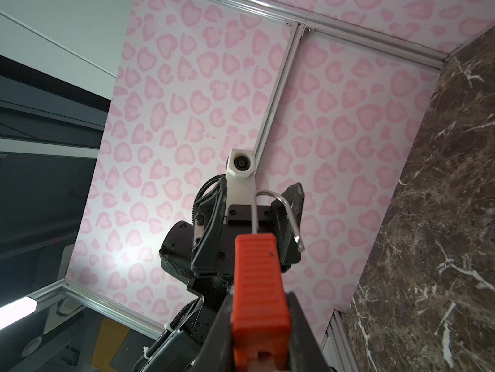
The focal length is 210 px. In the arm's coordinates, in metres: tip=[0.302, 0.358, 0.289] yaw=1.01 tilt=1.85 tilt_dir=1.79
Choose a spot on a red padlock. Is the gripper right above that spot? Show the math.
Red padlock: pixel (260, 283)
Spot straight below the gripper: right of the picture
Offset right in the picture ≈ 0.010 m (as if seen from straight overhead; perspective puts the point's pixel left of the landing spot)
Offset up in the picture ≈ -0.015 m
Picture right, in the arm's axes = (cos(yaw), sin(yaw)) = (cos(1.01), sin(1.01)) = (0.532, 0.847)
Picture up, in the arm's axes = (-sin(yaw), cos(yaw)) = (-0.847, 0.532)
Move = offset right × picture right + offset up × picture up = 0.010 × (0.532, 0.847) + (-0.015) × (-0.847, 0.532) = (0.018, 0.000) m
Goal = tip + move = (0.302, 0.358) + (0.018, 0.000) = (0.320, 0.358) m
Length of the move = √(0.018² + 0.000²) = 0.018 m
Lined up (within 0.02 m)? 0.018 < 0.02, so yes
